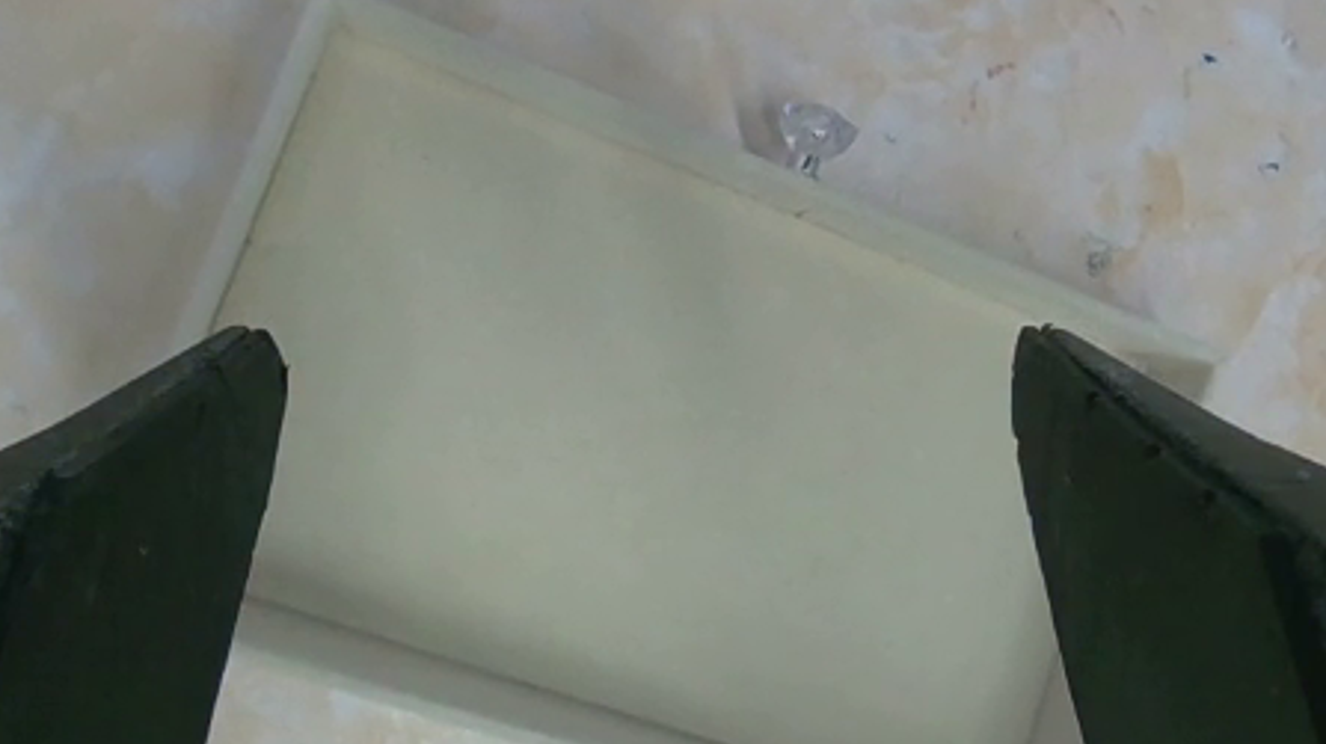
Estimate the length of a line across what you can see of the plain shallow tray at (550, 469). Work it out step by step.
Actual span ≈ 13.1 cm
Edges: (552, 691), (769, 164)
Span in pixels = √((769 - 552)² + (691 - 164)²) = 570 px
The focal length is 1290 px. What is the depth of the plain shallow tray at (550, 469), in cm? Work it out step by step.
Distance = focal length × actual span / span in pixels = 1290 × 13.1 / 570 = 29.6 cm
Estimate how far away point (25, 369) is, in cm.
27.1
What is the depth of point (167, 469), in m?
0.114
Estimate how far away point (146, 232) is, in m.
0.277
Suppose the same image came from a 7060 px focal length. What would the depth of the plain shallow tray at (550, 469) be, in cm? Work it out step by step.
Distance = focal length × actual span / span in pixels = 7060 × 13.1 / 570 = 162.3 cm
